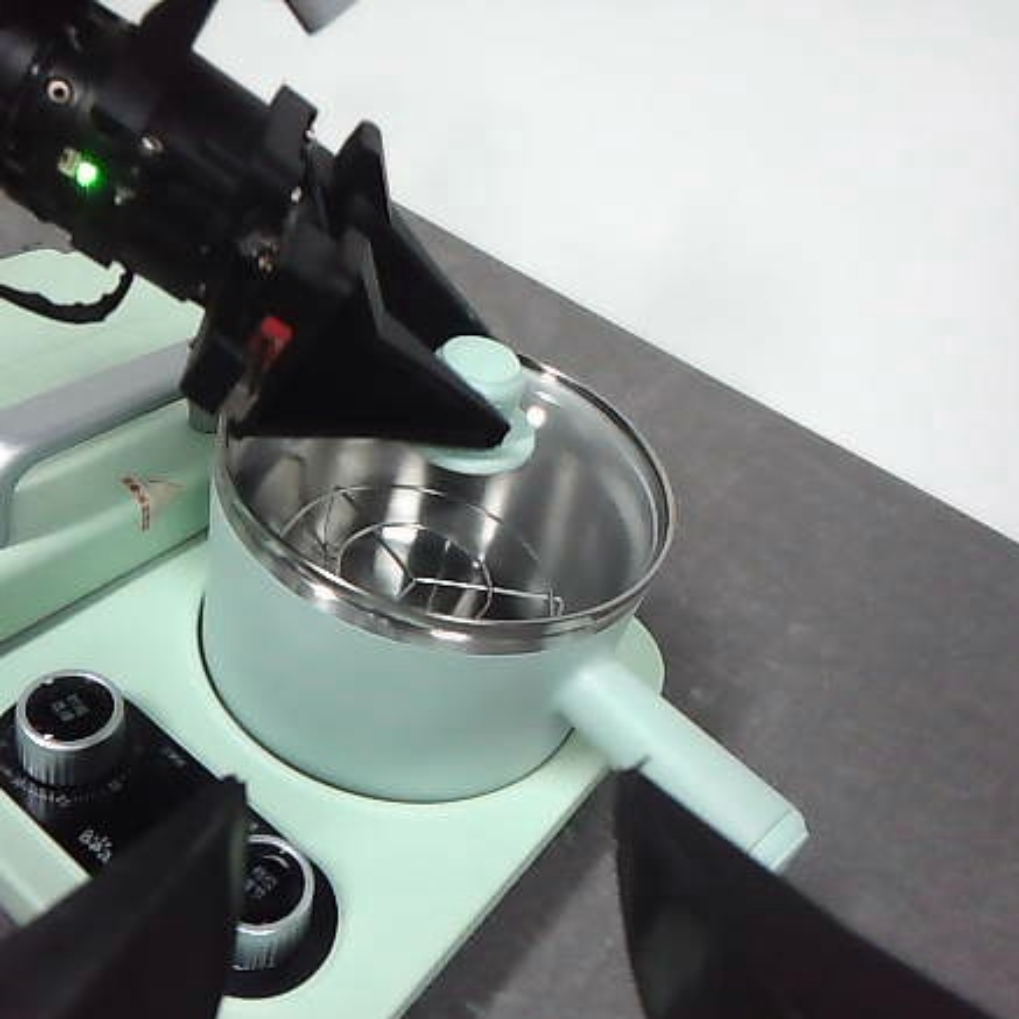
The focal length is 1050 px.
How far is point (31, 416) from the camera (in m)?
0.355
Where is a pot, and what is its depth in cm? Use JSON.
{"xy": [465, 670], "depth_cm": 32.0}
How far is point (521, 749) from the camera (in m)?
0.358
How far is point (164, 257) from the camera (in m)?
0.288
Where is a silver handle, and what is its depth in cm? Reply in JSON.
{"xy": [54, 420], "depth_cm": 35.6}
